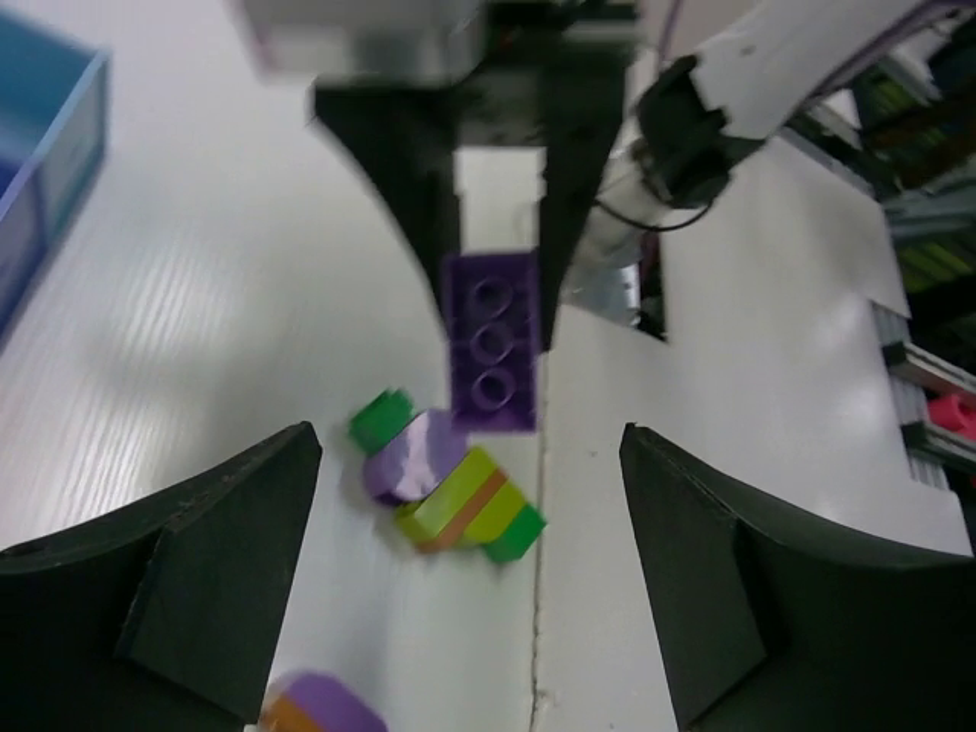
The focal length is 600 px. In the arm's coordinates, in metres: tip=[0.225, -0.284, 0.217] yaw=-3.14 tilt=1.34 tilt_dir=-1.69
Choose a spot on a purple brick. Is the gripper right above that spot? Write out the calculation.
Purple brick: at (333, 708)
Spot straight below the gripper: (296, 553)
Gap right in the image ≈ 0.022 m
Gap up in the image ≈ -0.073 m
Image right, in the arm's axes = (cos(yaw), sin(yaw)) = (cos(-3.14), sin(-3.14)) = (-1.000, -0.002)
Image up, in the arm's axes = (-sin(yaw), cos(yaw)) = (0.002, -1.000)
Move = gap right × image right + gap up × image up = 0.022 × (-1.000, -0.002) + (-0.073) × (0.002, -1.000) = (-0.022, 0.073) m
Target = tip + move = (0.225, -0.284) + (-0.022, 0.073) = (0.203, -0.211) m
Distance to move = √((-0.022)² + 0.073²) = 0.076 m
Lined up (within 0.02 m)? 0.076 ≥ 0.02, so no
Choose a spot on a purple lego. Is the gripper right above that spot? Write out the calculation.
Purple lego: at (490, 288)
Spot straight below the gripper: (296, 553)
Gap right in the image ≈ 0.022 m
Gap up in the image ≈ 0.068 m
Image right, in the arm's axes = (cos(yaw), sin(yaw)) = (cos(-3.14), sin(-3.14)) = (-1.000, -0.002)
Image up, in the arm's axes = (-sin(yaw), cos(yaw)) = (0.002, -1.000)
Move = gap right × image right + gap up × image up = 0.022 × (-1.000, -0.002) + 0.068 × (0.002, -1.000) = (-0.022, -0.068) m
Target = tip + move = (0.225, -0.284) + (-0.022, -0.068) = (0.203, -0.352) m
Distance to move = √((-0.022)² + (-0.068)²) = 0.071 m
Lined up (within 0.02 m)? 0.071 ≥ 0.02, so no
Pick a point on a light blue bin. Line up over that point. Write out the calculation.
Light blue bin: at (52, 80)
Spot straight below the gripper: (296, 553)
Gap right in the image ≈ -0.160 m
Gap up in the image ≈ 0.213 m
Image right, in the arm's axes = (cos(yaw), sin(yaw)) = (cos(-3.14), sin(-3.14)) = (-1.000, -0.002)
Image up, in the arm's axes = (-sin(yaw), cos(yaw)) = (0.002, -1.000)
Move = gap right × image right + gap up × image up = -0.160 × (-1.000, -0.002) + 0.213 × (0.002, -1.000) = (0.160, -0.213) m
Target = tip + move = (0.225, -0.284) + (0.160, -0.213) = (0.385, -0.497) m
Distance to move = √(0.160² + (-0.213)²) = 0.266 m
Lined up before moving (within 0.02 m)? 0.266 ≥ 0.02, so no
